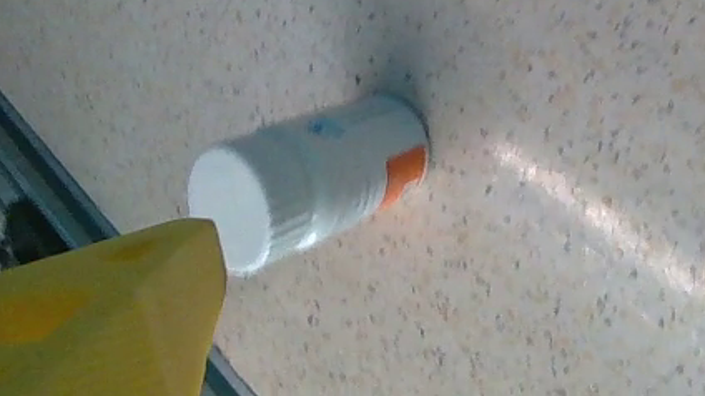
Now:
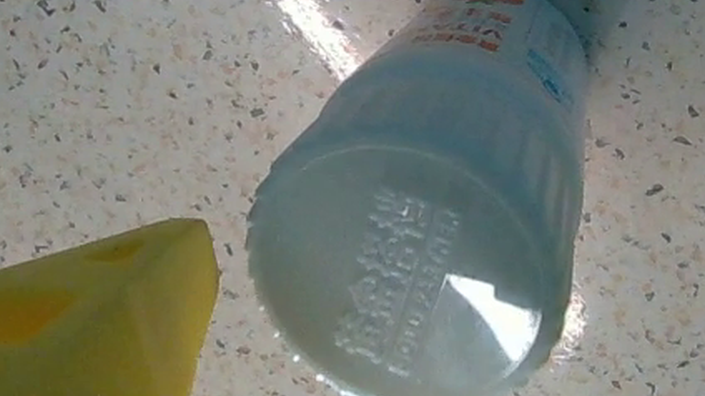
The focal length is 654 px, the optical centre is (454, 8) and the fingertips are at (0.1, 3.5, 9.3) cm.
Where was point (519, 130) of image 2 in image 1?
[280, 154]
